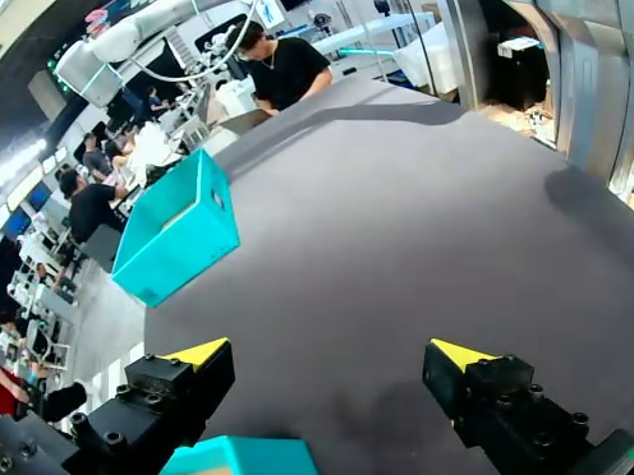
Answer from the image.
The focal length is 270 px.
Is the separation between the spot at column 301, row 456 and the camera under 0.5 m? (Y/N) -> Y
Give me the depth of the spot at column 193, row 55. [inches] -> It's 185.9 in away.
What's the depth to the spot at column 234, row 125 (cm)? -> Close to 127.8 cm.
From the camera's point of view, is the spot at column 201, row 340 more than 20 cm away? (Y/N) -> Y
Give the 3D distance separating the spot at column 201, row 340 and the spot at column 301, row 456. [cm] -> Roughly 29.3 cm in a straight line.
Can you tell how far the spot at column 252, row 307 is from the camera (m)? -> The camera is 0.449 m from the spot at column 252, row 307.
